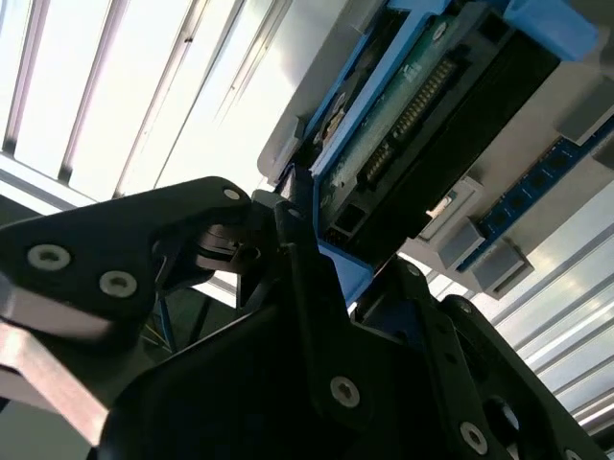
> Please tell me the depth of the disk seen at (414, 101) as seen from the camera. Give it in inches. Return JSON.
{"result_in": 4.3}
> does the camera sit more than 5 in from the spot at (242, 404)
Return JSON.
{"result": false}
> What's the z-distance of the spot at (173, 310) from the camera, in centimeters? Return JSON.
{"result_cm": 140.7}
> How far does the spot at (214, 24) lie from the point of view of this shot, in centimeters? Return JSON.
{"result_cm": 22.1}
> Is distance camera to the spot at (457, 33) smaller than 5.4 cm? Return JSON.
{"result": false}
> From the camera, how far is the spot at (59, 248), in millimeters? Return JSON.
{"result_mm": 71}
